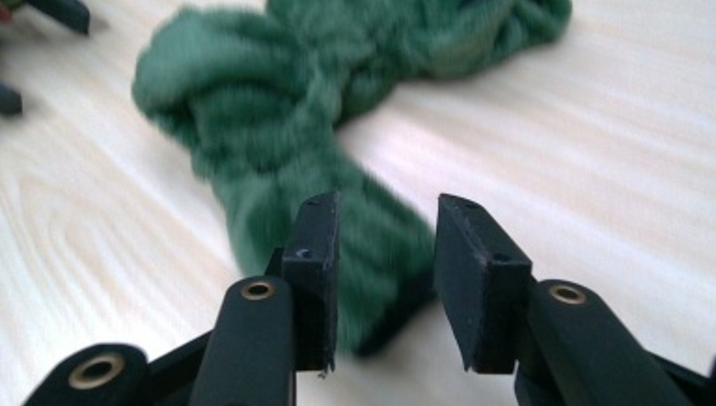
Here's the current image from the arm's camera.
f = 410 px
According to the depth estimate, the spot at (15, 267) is 17.8 centimeters from the camera.
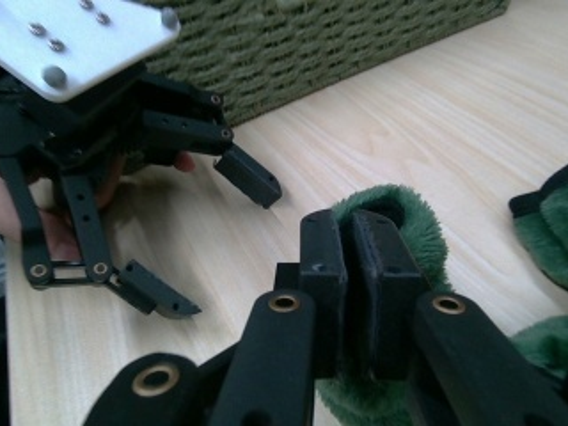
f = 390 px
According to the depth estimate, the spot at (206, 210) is 25.2 centimeters from the camera.
